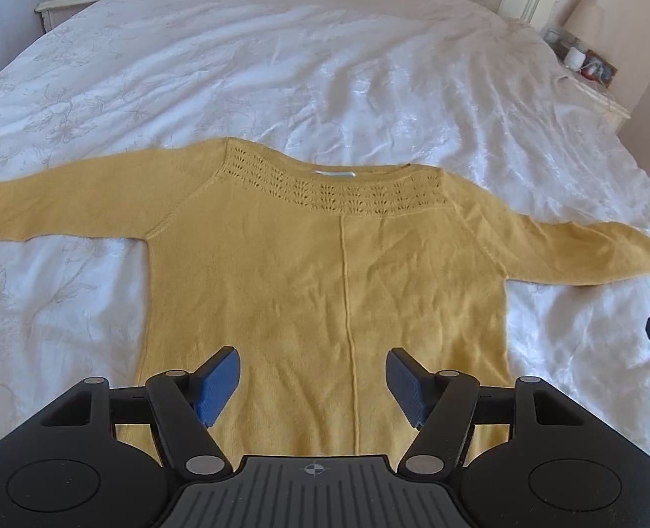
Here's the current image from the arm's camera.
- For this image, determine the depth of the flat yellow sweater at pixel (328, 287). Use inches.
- around 15.1 inches
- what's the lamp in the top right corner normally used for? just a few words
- lighting up the room
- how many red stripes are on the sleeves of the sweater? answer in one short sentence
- the sleeves have no red stripes, they're plain yellow.
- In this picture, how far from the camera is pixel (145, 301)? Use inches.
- around 13.3 inches
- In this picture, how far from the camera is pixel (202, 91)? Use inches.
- around 21.0 inches
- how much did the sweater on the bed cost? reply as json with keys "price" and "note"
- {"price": null, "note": "can't tell the price from the photo"}
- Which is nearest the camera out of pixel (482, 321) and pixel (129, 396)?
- pixel (129, 396)
